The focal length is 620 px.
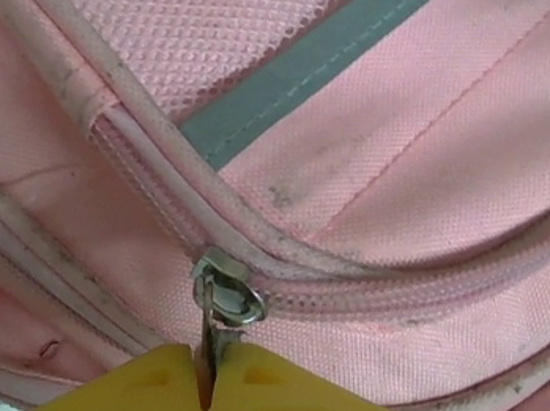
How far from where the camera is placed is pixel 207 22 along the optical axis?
9.8cm

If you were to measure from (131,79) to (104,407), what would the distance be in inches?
1.79

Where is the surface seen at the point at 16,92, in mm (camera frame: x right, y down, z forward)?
(-43, -19, 96)

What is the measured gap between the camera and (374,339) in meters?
0.117

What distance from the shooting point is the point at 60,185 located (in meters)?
0.099

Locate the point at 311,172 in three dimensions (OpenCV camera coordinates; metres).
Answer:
(0.006, -0.006, 0.105)

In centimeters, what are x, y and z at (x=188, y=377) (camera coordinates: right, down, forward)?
(-1.1, 2.2, 8.1)

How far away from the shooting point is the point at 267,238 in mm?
97

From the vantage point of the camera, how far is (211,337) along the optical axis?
0.090 meters

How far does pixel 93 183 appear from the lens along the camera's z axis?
3.91 inches

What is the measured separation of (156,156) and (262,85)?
0.023 meters

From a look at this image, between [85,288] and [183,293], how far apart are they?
17mm

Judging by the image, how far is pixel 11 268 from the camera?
0.103 m

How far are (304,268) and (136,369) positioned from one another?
32mm

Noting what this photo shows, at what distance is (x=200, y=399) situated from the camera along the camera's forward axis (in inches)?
2.99

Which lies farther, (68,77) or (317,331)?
(317,331)

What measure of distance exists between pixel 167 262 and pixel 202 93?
0.095 ft

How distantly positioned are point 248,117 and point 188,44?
0.015 metres

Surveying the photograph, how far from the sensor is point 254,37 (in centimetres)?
10.2
